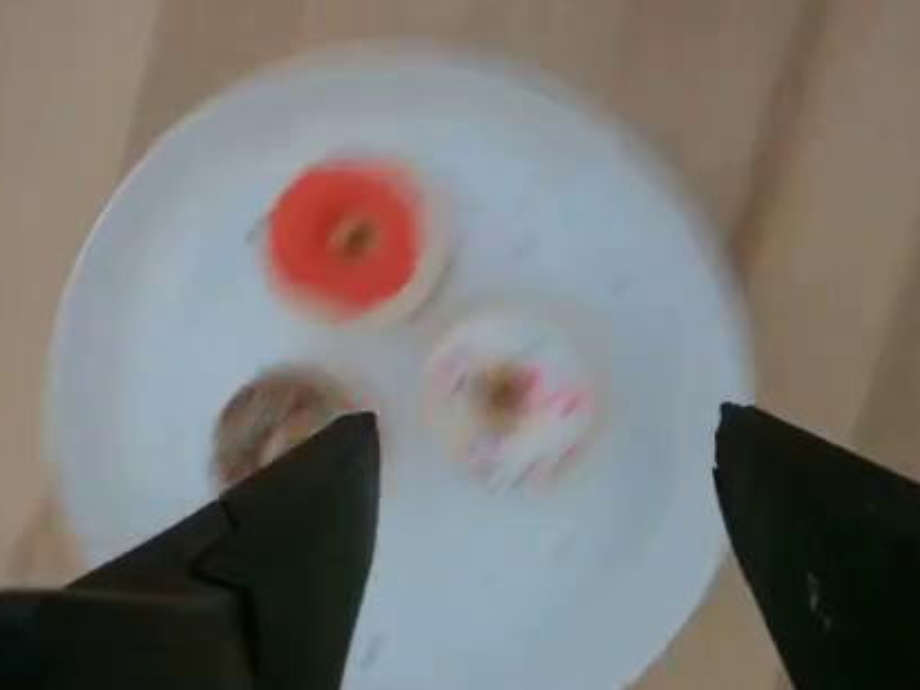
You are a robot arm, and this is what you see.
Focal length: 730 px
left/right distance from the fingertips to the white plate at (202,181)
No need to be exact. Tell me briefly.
Approximately 9 centimeters to the left.
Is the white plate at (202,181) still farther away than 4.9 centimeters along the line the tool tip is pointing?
yes
